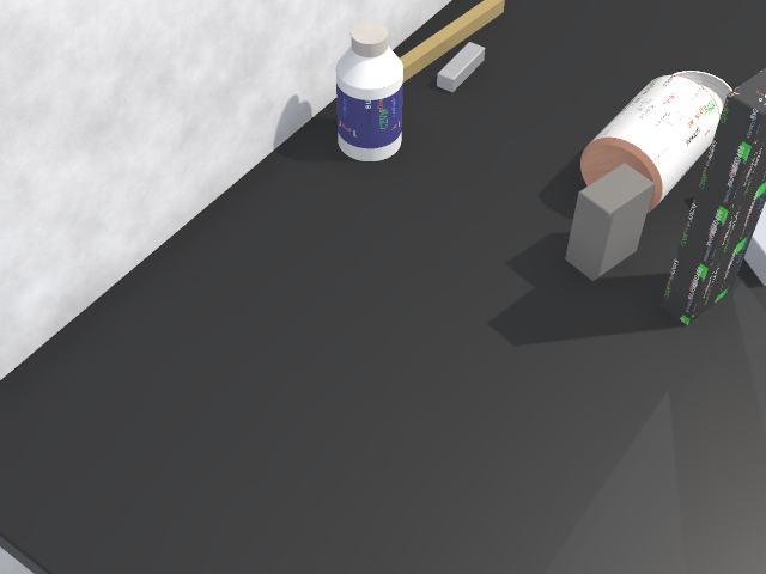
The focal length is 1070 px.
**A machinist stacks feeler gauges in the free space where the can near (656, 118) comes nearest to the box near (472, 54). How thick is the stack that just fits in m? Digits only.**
0.158

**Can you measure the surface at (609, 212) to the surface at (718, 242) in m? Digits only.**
0.082

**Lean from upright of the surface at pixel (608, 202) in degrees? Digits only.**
89

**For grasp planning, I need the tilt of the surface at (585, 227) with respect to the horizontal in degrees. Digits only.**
90

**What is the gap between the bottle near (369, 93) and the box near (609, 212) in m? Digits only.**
0.184

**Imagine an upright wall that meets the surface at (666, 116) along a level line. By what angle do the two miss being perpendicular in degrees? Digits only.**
12

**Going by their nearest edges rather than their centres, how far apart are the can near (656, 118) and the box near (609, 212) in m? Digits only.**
0.020

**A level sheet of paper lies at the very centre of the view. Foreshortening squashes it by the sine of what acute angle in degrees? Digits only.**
49

